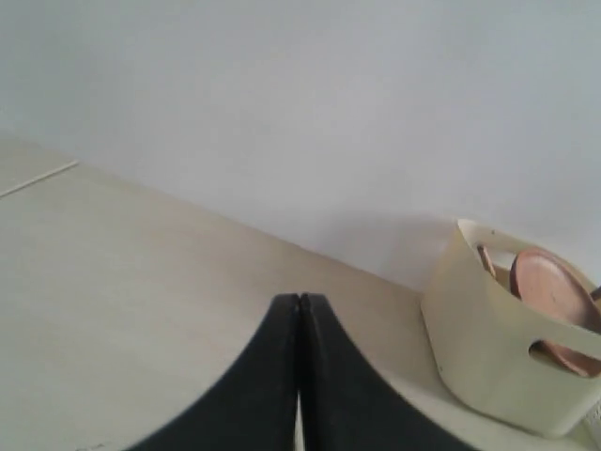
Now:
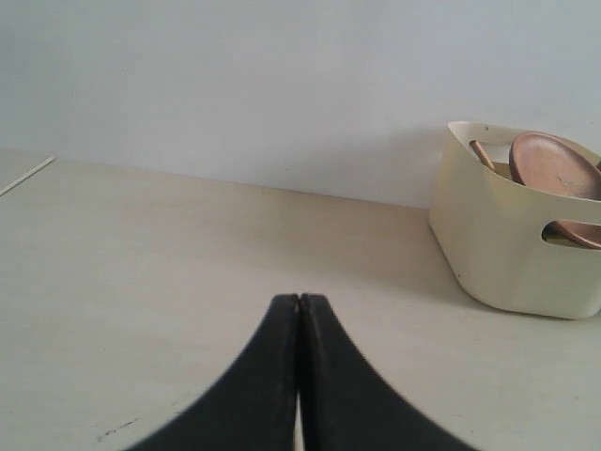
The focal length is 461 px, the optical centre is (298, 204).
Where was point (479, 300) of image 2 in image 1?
[456, 398]
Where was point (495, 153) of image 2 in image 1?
[496, 257]
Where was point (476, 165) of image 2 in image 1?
[479, 269]
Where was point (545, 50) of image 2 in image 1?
[559, 173]
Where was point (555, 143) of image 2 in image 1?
[555, 264]
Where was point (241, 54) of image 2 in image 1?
[282, 110]
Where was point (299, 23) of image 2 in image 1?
[341, 96]
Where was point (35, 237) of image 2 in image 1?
[47, 238]
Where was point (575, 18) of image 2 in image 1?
[592, 152]
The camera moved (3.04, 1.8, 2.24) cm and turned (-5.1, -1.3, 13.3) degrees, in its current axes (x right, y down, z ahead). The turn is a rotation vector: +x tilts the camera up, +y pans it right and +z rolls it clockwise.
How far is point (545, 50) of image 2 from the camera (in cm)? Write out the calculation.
Same point in image 1: (559, 173)
Lens distortion: small
With the camera's turn undone = (559, 173) rotated by (5.1, 1.3, -13.3) degrees = (558, 69)
Disparity in y = 69 - 50 = 19 px
Pixels from centre = 69 - 204 = -135 px
Depth = (focal length · move down - pixels from centre · move ahead) / disparity = (461 · 1.8 - (-135) · 2.24) / 19 = (829.8 - (-302.4)) / 19 = 1132.2 / 19 = 59.6 cm
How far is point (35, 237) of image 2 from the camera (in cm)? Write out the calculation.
Same point in image 1: (47, 238)
Lens distortion: small
With the camera's turn undone = (47, 238) rotated by (5.1, 1.3, -13.3) degrees = (72, 252)
Disparity in x = 72 - 35 = 37 px
Pixels from centre = 72 - 298 = -226 px
Depth = (focal length · move right - pixels from centre · move ahead) / disparity = (461 · 3.04 - (-226) · 2.24) / 37 = (1401.44 - (-506.24)) / 37 = 1907.68 / 37 = 51.6 cm
